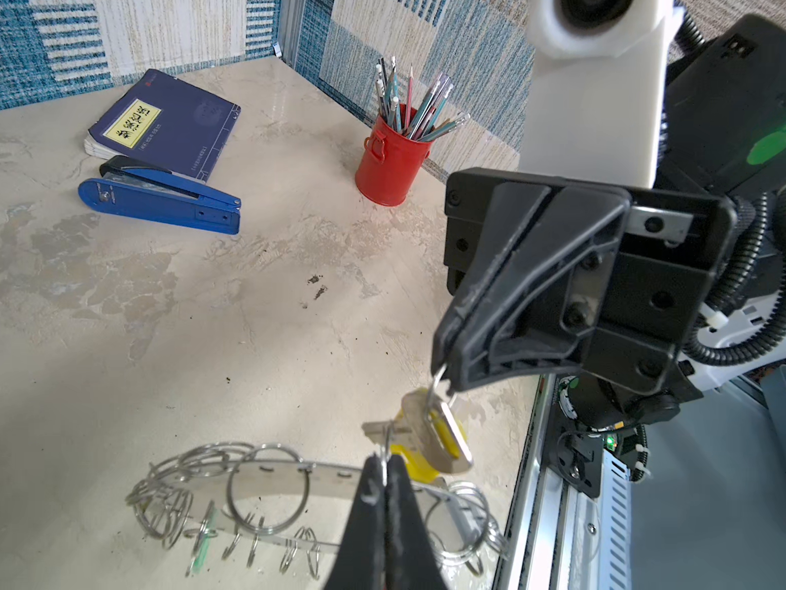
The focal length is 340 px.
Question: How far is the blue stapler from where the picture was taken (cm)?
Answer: Maybe 36.3 cm.

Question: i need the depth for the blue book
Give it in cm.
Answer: It's about 46.1 cm away.

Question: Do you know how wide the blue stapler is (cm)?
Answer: Something like 5.9 cm.

